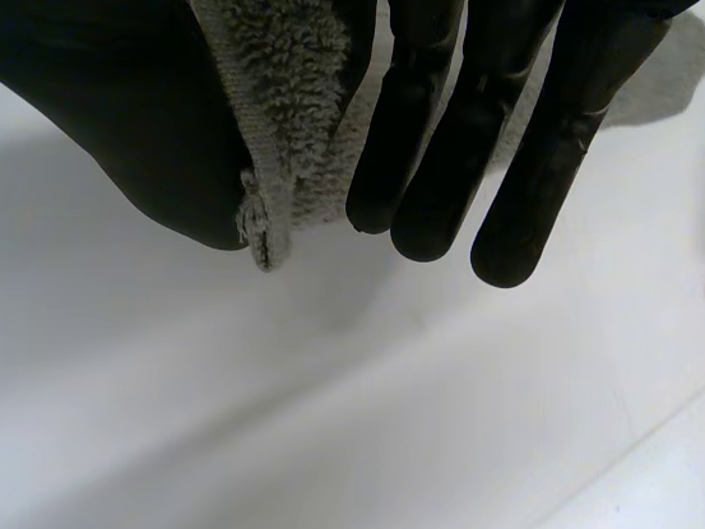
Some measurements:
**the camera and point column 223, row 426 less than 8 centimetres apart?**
No

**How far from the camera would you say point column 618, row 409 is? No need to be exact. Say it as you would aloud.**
Twenty-seven centimetres

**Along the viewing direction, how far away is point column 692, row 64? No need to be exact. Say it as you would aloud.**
Thirty-three centimetres

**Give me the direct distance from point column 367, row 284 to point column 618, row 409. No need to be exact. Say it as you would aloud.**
Seventeen centimetres

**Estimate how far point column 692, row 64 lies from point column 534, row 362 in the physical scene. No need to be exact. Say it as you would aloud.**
Twenty-three centimetres

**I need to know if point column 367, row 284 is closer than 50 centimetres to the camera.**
Yes

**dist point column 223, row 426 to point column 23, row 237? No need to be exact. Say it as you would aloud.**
Ten centimetres

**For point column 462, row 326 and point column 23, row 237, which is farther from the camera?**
Point column 462, row 326

